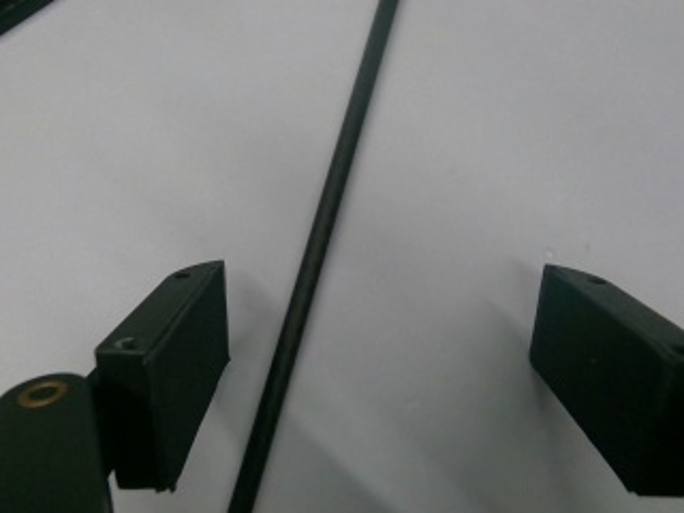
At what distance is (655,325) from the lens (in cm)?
6.8

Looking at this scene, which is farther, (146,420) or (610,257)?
(610,257)

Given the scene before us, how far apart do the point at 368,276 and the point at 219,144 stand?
5.5cm

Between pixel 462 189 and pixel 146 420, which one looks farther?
pixel 462 189

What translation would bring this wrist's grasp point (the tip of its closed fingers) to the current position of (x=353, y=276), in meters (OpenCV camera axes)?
(-0.004, -0.004, 0.000)

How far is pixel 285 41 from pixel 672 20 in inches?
4.76

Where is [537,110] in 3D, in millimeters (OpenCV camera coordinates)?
(56, -42, 132)

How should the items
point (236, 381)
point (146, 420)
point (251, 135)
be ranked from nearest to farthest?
1. point (146, 420)
2. point (236, 381)
3. point (251, 135)

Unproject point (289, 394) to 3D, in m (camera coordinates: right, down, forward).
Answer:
(-0.012, 0.030, 0.102)

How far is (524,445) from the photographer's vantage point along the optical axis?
0.100 meters

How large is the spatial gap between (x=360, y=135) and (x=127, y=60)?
0.073m

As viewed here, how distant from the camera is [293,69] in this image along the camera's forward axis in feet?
0.443

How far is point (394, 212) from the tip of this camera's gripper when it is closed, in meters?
0.022

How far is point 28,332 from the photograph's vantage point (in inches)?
4.14

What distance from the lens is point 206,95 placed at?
131mm

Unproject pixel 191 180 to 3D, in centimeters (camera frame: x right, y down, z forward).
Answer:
(-4.0, -2.0, 12.1)

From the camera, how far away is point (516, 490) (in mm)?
97

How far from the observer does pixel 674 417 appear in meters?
0.062

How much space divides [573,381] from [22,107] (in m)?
0.152

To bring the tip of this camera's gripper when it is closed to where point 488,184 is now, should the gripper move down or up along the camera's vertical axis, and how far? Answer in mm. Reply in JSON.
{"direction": "up", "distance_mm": 27}

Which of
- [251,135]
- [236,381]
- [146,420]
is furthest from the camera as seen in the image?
[251,135]

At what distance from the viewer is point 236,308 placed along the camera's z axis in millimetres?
109

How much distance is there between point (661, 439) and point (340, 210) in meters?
0.080

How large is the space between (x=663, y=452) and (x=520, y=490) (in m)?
0.040

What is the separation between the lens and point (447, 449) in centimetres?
9.9

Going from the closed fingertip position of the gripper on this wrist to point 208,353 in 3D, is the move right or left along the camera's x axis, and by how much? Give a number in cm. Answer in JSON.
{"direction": "left", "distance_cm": 3.1}

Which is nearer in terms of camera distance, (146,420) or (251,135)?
(146,420)
